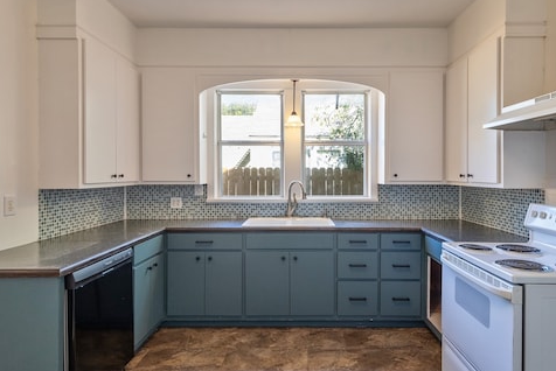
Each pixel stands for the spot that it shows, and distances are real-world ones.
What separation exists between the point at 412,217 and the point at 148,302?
240cm

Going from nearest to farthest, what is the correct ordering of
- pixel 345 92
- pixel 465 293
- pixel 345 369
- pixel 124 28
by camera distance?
pixel 465 293 < pixel 345 369 < pixel 124 28 < pixel 345 92

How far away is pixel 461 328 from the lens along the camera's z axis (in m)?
2.16

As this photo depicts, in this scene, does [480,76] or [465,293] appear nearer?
[465,293]

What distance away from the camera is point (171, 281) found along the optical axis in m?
3.17

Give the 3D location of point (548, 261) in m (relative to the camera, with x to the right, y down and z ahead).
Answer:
(1.36, 0.38, 1.95)

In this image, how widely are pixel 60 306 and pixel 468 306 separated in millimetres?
2081

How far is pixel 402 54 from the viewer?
3310mm

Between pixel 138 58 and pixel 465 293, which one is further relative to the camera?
pixel 138 58

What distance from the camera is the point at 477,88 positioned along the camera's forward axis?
2745mm

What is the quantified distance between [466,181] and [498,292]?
1355 mm

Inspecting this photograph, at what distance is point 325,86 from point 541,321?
2.63 meters

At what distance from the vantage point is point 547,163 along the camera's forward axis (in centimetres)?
245

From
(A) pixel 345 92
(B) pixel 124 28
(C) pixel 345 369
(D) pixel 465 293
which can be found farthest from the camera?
(A) pixel 345 92

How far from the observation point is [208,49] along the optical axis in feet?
10.9

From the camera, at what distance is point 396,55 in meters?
3.31

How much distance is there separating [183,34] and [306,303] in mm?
2526

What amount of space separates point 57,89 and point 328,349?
2.58m

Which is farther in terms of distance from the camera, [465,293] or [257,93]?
[257,93]

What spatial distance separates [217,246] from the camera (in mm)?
3156

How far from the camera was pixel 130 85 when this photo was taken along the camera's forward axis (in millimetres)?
3210

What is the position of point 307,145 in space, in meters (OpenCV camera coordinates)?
(0.29, -0.40, 3.78)

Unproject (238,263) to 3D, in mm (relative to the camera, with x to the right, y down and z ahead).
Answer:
(-317, 626, 3151)
